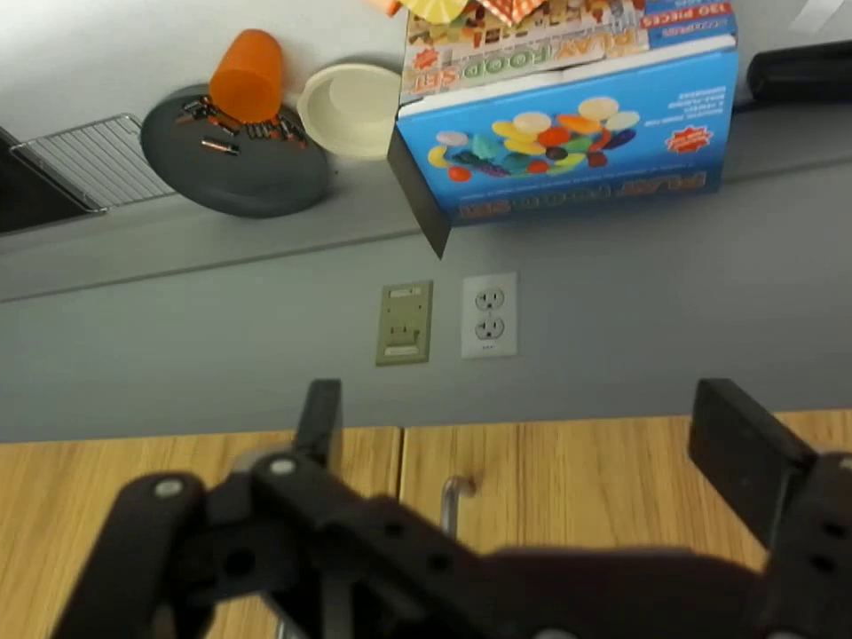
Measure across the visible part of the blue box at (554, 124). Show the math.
Actual span ≈ 29.5 cm
Endpoints: (392, 163), (735, 82)
Span in the image = √((735 − 392)² + (163 − 82)²) = 352 px
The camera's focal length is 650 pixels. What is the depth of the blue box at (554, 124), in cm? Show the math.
Distance from the camera = focal length × actual span / span in the image = 650 × 29.5 / 352 = 54.5 cm
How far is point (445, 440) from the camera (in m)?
0.35
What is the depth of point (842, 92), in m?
0.69
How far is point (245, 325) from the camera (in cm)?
94.8
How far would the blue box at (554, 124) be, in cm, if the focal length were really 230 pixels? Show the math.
Distance from the camera = focal length × actual span / span in the image = 230 × 29.5 / 352 = 19.3 cm
